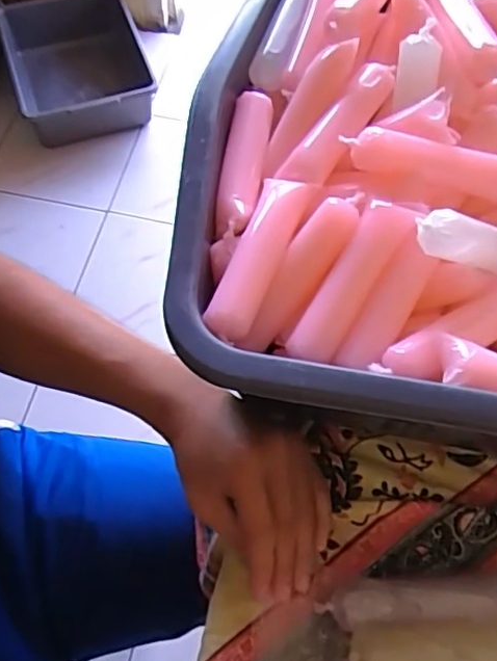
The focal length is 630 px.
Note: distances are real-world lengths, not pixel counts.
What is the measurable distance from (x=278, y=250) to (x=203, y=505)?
0.163 metres

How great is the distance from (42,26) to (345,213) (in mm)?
1562

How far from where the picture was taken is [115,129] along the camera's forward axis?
151.7 centimetres

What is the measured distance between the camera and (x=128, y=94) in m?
1.433

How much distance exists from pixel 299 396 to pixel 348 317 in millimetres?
62

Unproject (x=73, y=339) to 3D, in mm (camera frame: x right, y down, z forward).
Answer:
(-124, 6, 441)

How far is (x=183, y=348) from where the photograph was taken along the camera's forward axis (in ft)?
1.048

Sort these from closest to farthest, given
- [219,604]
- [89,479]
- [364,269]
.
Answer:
[364,269] → [219,604] → [89,479]

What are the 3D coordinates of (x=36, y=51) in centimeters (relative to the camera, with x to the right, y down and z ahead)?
(-55.3, -73.0, 162.2)

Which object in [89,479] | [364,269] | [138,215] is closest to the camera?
[364,269]

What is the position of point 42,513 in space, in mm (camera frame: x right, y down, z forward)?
(-169, 150, 508)

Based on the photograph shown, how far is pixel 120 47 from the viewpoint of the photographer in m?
1.606

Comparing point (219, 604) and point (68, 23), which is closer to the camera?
point (219, 604)

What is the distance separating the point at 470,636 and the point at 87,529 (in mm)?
305

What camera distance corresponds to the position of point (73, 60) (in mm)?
1614

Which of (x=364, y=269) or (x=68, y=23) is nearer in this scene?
(x=364, y=269)

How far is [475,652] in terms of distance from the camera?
372 millimetres

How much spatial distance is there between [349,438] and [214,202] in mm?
192

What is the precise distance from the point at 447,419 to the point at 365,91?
21.8cm

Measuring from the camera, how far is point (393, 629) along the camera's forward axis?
374mm

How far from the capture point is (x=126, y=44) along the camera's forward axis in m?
1.600

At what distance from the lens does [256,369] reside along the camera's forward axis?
0.310 metres

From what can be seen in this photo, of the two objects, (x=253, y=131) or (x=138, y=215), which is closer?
(x=253, y=131)
